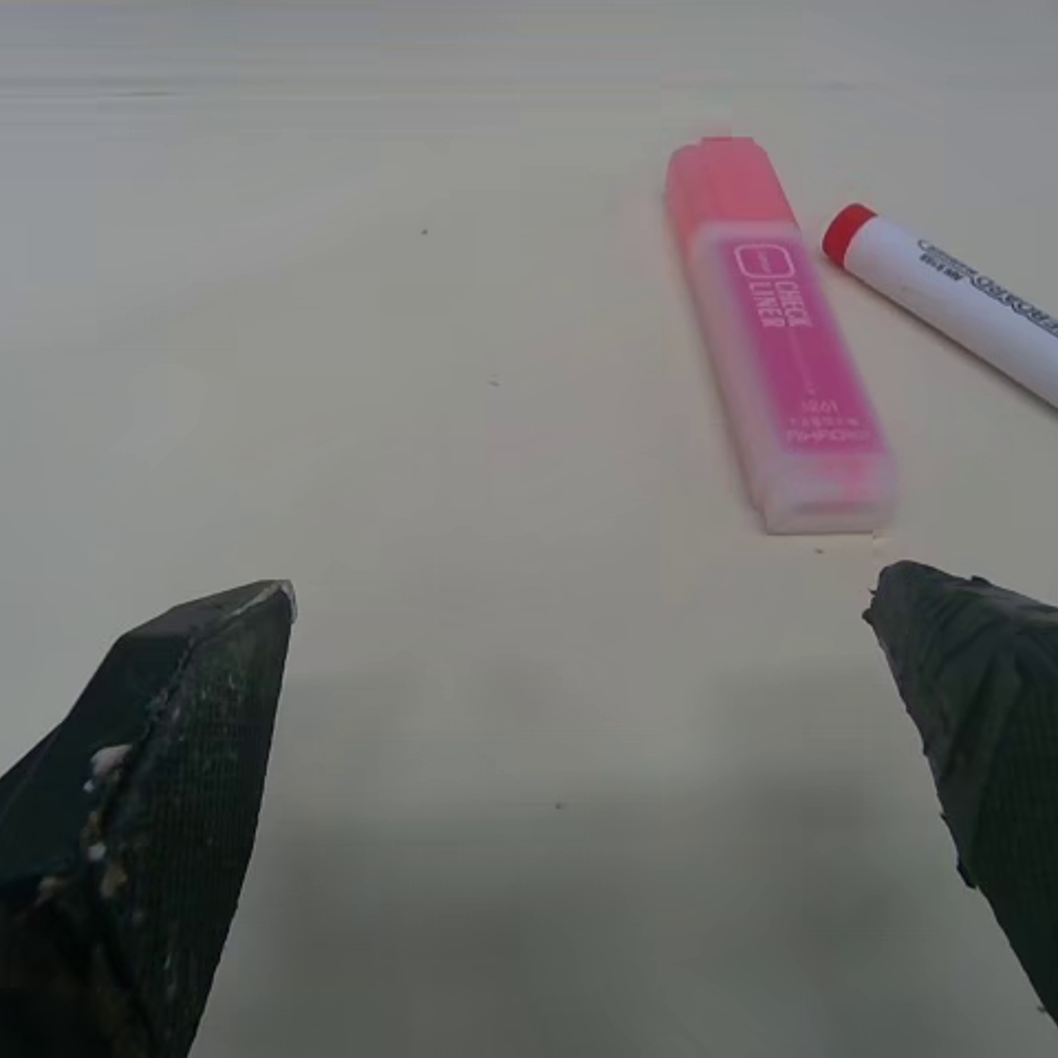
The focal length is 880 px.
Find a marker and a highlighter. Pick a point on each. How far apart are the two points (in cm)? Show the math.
Marker: pixel (1030, 351), depth ≈ 17.1 cm
Highlighter: pixel (779, 360), depth ≈ 16.0 cm
Difference in the image plane ≈ 5.4 cm
Depth difference = 17.1 − 16.0 = 1.1 cm
Distance = √(difference in the image plane² + depth difference²) = √(5.4² + 1.1²) = 5.5 cm
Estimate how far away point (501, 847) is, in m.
0.117
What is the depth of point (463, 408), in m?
0.171
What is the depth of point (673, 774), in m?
0.124
